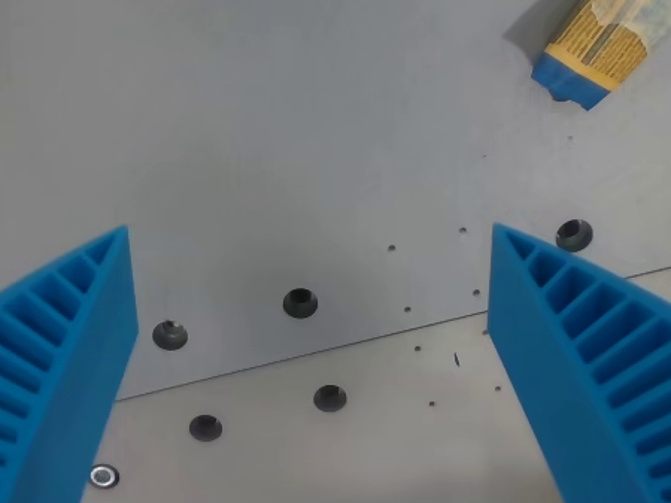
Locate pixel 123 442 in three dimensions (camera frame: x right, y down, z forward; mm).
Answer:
(-117, 105, 496)

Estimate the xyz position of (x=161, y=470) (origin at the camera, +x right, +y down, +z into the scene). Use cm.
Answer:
(-9.8, 12.3, 50.6)

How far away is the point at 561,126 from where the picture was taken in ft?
1.41

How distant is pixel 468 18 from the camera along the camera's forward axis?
404mm

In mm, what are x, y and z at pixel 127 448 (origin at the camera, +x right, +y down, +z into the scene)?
(-115, 109, 499)

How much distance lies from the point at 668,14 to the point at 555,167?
8.9cm

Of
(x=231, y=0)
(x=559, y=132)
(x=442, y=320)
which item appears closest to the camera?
(x=231, y=0)

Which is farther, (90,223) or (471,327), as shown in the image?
(471,327)

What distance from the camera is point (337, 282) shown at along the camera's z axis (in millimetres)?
460

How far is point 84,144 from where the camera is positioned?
0.42 metres

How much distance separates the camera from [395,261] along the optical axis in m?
0.46

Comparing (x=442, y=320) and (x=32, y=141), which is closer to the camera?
(x=32, y=141)

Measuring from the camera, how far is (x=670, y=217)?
0.45m

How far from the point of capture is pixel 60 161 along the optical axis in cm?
42.5

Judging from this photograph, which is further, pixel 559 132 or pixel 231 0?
pixel 559 132

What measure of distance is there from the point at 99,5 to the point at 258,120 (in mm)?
86

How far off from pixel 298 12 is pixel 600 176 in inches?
6.52

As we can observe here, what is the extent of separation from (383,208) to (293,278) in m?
0.06

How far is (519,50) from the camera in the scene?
41.2 centimetres

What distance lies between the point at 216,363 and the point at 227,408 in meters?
0.03

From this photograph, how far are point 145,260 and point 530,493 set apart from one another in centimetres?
25.7

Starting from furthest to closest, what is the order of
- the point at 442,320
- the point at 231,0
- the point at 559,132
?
1. the point at 442,320
2. the point at 559,132
3. the point at 231,0

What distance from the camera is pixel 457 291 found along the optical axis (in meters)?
0.47
